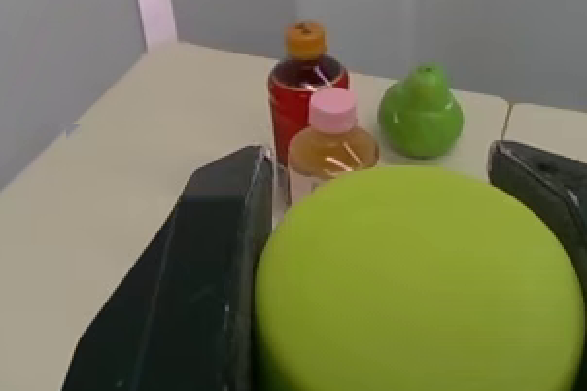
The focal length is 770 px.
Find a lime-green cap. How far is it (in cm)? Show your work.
Location: (418, 345)
Opposite edges: (261, 362), (580, 362)
Span in the image = 580 - 261 = 319 px
Real span ≈ 2.8 cm
Distance from the camera = focal length × real span / span in the image = 770 × 2.8 / 319 = 6.8 cm
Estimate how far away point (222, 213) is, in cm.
7.6
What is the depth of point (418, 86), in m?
0.598
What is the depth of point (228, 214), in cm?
7.5
